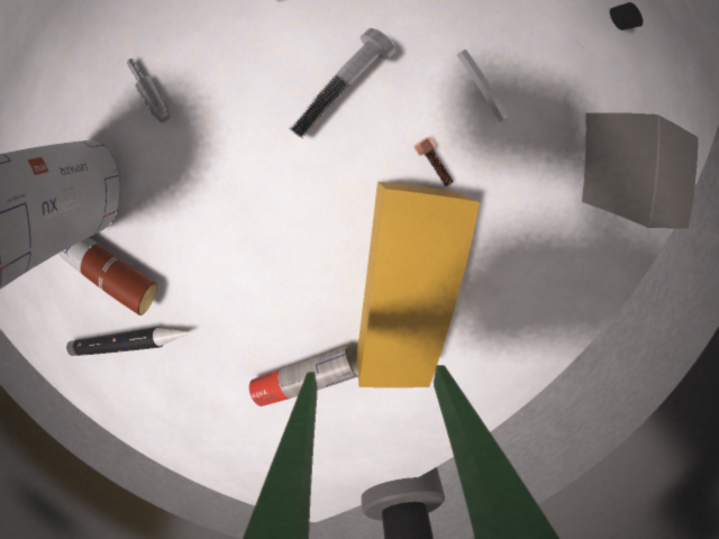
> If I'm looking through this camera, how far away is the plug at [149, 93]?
9.3 centimeters
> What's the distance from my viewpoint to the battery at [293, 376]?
15.0 centimeters
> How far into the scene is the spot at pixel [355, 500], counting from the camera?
25.3 centimeters
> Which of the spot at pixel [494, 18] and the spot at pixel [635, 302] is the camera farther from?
The spot at pixel [635, 302]
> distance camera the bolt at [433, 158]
11.7 centimeters
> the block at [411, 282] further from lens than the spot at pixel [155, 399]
No
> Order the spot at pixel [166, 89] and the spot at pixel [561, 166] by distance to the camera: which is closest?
The spot at pixel [166, 89]
